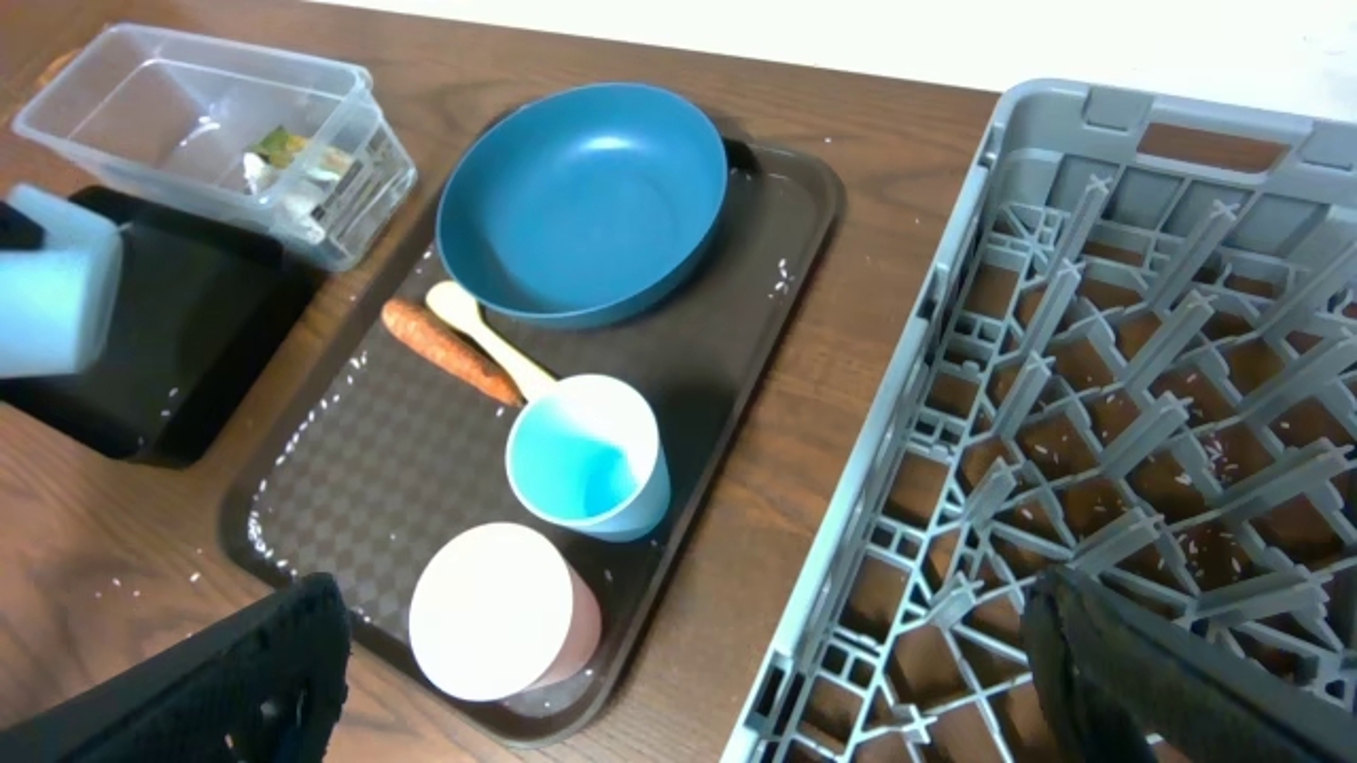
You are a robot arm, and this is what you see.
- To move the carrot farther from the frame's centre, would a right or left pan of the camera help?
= right
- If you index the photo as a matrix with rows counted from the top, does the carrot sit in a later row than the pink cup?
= no
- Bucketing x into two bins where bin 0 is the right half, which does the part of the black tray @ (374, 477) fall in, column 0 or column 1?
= column 1
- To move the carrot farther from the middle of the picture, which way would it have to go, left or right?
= left
